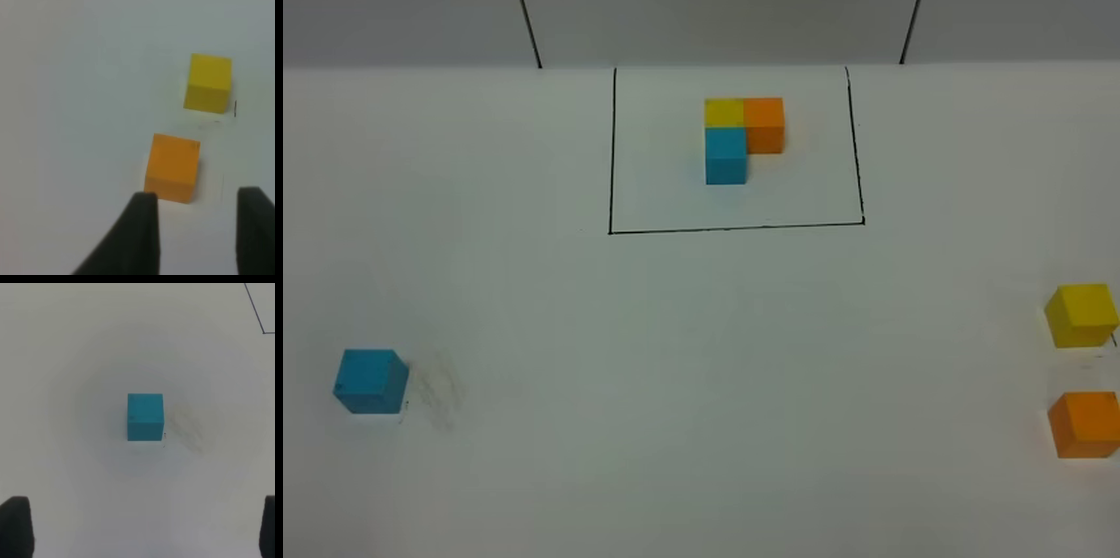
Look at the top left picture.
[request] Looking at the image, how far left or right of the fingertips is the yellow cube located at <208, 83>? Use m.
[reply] Right by 0.033m.
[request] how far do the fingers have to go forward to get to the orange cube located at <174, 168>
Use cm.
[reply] 20.6cm.
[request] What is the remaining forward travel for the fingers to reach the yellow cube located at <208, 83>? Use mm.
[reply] 285mm.
